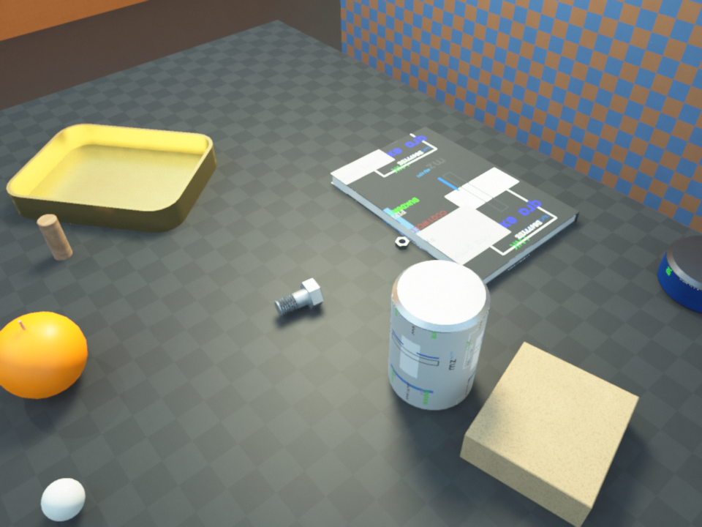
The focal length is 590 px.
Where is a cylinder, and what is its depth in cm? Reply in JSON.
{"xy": [55, 237], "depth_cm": 61.5}
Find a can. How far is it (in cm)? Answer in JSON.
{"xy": [436, 333], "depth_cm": 42.3}
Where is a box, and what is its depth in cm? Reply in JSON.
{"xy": [550, 432], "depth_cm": 44.1}
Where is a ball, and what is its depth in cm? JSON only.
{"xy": [63, 499], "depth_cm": 41.9}
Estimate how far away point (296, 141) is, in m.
0.800
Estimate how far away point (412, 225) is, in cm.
64.7
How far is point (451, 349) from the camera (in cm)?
43.5
